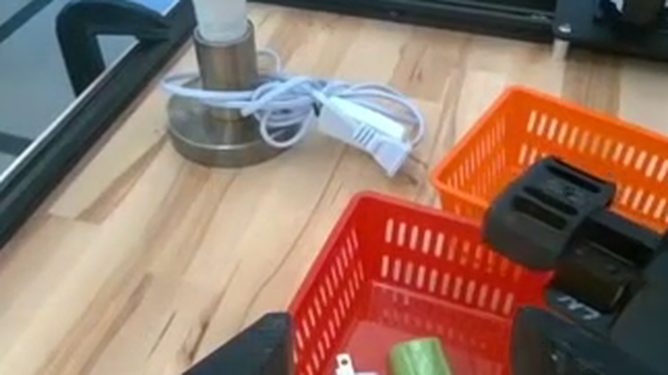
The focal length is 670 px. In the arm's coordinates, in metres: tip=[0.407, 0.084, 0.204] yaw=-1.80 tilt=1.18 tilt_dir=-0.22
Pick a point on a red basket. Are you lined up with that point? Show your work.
Red basket: pixel (410, 280)
Going straight down, the gripper lands: below the picture
Error right in the picture ≈ 0.019 m
Error up in the picture ≈ 0.188 m
Picture right, in the arm's axes = (cos(yaw), sin(yaw)) = (cos(-1.80), sin(-1.80)) = (-0.227, -0.974)
Picture up, in the arm's axes = (-sin(yaw), cos(yaw)) = (0.974, -0.227)
Move = error right × picture right + error up × picture up = 0.019 × (-0.227, -0.974) + 0.188 × (0.974, -0.227) = (0.179, -0.061) m
Goal = tip + move = (0.407, 0.084) + (0.179, -0.061) = (0.586, 0.023) m
Length of the move = √(0.179² + (-0.061)²) = 0.189 m
Lined up (within 0.02 m)? 0.189 ≥ 0.02, so no
